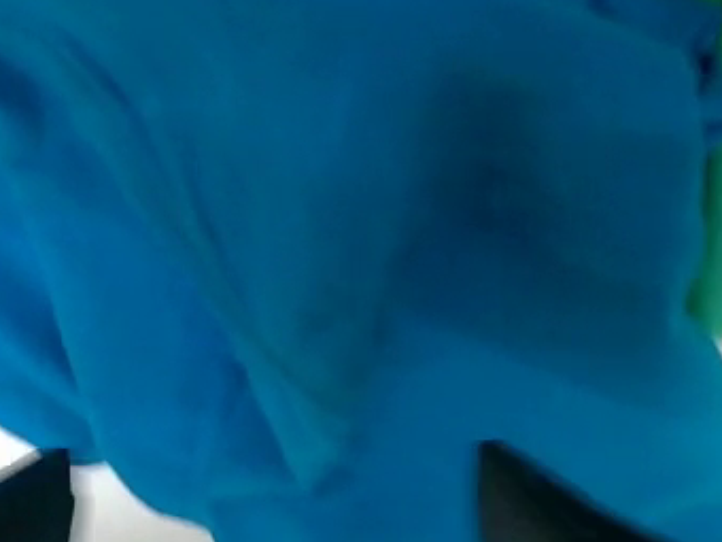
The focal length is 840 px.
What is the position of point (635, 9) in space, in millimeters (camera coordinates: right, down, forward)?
(67, -63, 217)

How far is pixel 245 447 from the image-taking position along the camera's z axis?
222 mm

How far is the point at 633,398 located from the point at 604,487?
0.089 feet

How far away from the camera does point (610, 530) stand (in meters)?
0.10

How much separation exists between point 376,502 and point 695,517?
82mm

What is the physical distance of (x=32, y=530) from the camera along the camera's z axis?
4.67 inches

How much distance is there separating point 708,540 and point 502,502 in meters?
0.12

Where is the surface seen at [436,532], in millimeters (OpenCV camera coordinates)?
(21, 72, 226)

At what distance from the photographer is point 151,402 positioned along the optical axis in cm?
22.8

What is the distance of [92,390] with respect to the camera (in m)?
0.23

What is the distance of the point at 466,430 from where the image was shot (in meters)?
0.22

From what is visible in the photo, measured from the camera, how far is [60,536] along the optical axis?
5.27 inches

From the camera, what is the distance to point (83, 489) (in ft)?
0.93

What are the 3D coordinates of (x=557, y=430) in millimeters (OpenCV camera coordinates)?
(50, 41, 214)

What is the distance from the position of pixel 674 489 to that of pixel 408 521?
6.9 centimetres

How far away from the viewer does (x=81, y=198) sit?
204 millimetres
